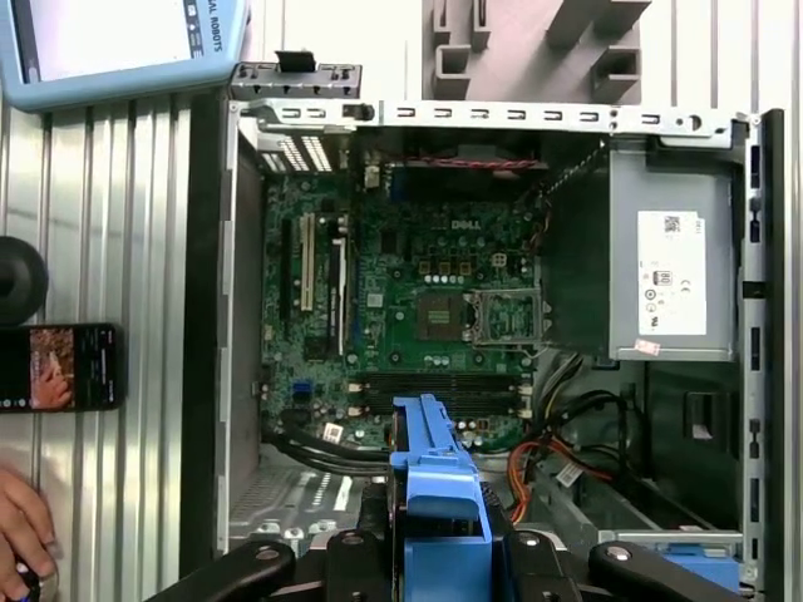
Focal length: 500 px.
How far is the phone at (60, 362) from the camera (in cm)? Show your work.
Physical size ≈ 7.8 cm
Edges: (60, 325), (62, 411)
Size in the image = √((62 - 60)² + (411 - 325)²) = 86 px
Distance = focal length · physical size / size in the image = 500 · 7.8 / 86 = 45.3 cm
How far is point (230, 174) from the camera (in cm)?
29.8
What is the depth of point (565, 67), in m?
0.464
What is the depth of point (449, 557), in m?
0.119
